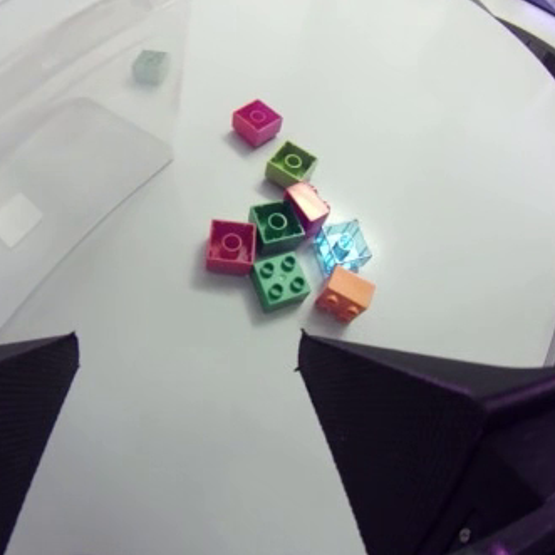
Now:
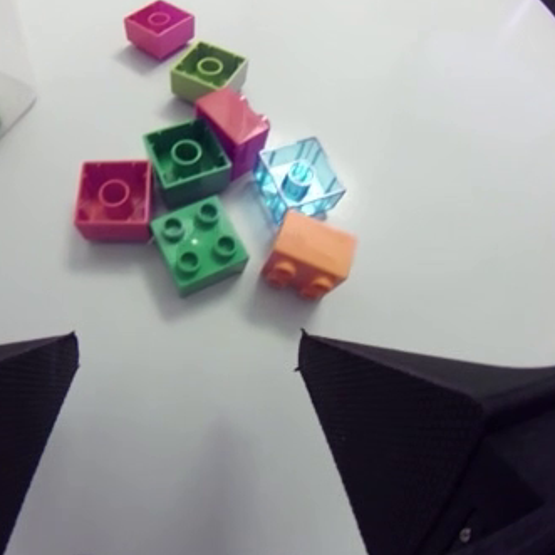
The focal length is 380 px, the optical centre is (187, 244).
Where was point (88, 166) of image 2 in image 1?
[215, 222]
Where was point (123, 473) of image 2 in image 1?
[218, 421]
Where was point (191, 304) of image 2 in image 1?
[271, 317]
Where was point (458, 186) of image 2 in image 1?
[451, 257]
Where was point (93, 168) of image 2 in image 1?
[218, 224]
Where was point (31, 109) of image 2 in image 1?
[167, 166]
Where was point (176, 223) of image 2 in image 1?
[270, 266]
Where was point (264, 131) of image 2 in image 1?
[326, 213]
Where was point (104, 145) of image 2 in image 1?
[215, 202]
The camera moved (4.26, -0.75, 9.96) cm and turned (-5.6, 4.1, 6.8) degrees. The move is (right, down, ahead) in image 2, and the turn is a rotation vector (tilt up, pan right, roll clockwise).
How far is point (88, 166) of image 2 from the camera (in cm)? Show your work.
Same point in image 1: (215, 222)
Lens distortion: small
Corrected for the turn = (215, 222) rotated by (5.6, -4.1, -6.8) degrees = (183, 183)
Disparity in x = 183 - 88 = 95 px
Pixels from centre = 183 - 187 = -4 px
Depth = (focal length * move right - pixels from centre * move ahead) / disparity = (380 * 4.26 - (-4) * 9.96) / 95 = (1618.8 - (-39.84)) / 95 = 1658.64 / 95 = 17.5 cm
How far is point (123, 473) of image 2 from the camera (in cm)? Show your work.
Same point in image 1: (218, 421)
Lens distortion: too large to triangulate
Depth by eye ~ 13.9 cm
